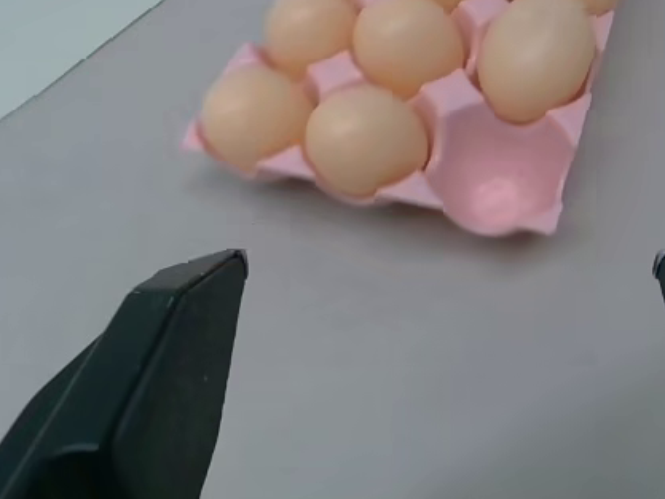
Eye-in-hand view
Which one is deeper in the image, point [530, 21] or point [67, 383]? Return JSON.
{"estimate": "point [530, 21]"}
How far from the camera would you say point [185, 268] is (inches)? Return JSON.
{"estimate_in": 3.5}
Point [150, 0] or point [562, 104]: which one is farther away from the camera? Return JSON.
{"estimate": "point [150, 0]"}
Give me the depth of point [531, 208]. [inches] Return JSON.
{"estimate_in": 8.0}
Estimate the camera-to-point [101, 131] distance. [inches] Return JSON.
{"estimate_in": 10.9}
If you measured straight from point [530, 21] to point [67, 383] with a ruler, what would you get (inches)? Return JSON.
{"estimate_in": 7.3}
